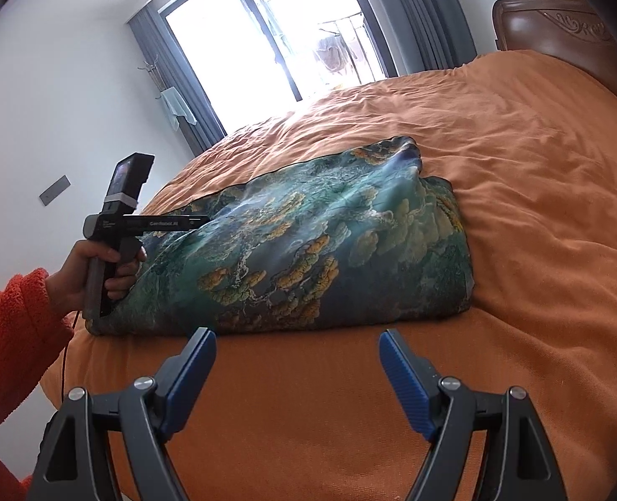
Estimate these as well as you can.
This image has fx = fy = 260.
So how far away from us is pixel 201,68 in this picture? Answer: Approximately 213.2 cm
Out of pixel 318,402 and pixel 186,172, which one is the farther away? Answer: Pixel 186,172
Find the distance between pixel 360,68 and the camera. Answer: Approximately 220.3 cm
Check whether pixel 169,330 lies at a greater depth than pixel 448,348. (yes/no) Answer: Yes
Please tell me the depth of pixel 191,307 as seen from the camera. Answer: Approximately 22.0 cm
